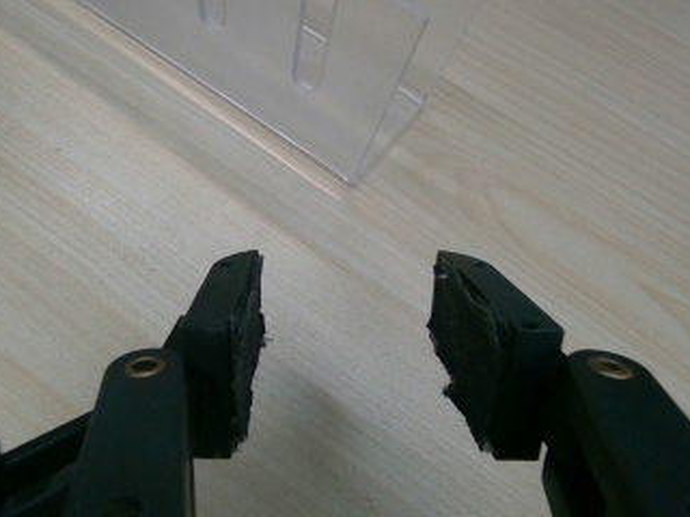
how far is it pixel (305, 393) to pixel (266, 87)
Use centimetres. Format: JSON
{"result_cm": 10.6}

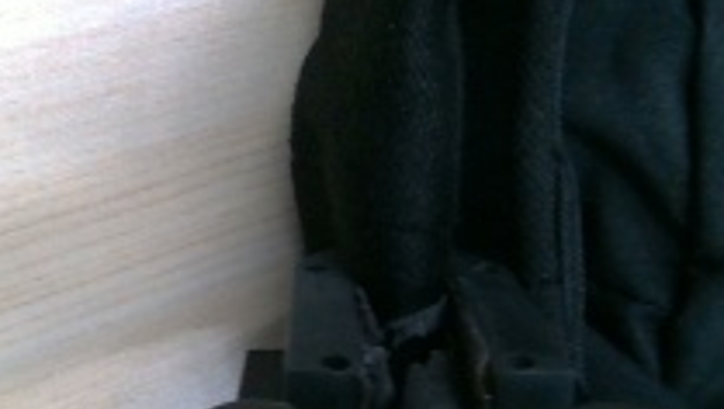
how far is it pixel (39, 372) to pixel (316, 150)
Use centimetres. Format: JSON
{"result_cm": 5.7}

